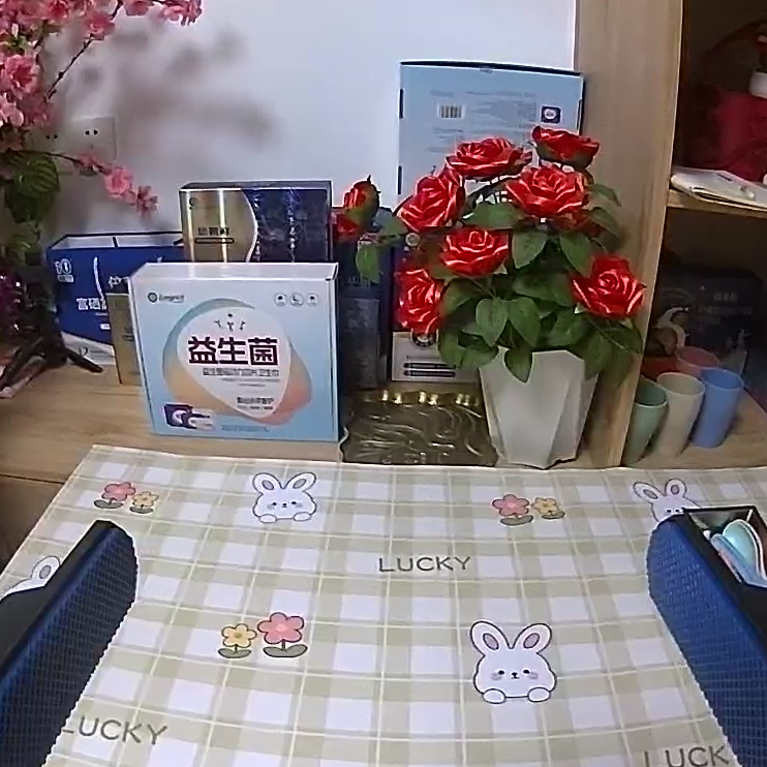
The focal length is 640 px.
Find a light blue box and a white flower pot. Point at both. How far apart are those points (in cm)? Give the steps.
Light blue box: at (234, 340), depth ≈ 80.9 cm
White flower pot: at (538, 416), depth ≈ 76.2 cm
Gap in the image plane ≈ 39.4 cm
Depth gap = 80.9 − 76.2 = 4.7 cm
Distance = √(gap in the image plane² + depth gap²) = √(39.4² + 4.7²) = 39.7 cm
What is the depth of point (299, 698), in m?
0.457
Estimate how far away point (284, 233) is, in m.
0.866
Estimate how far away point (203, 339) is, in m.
0.808
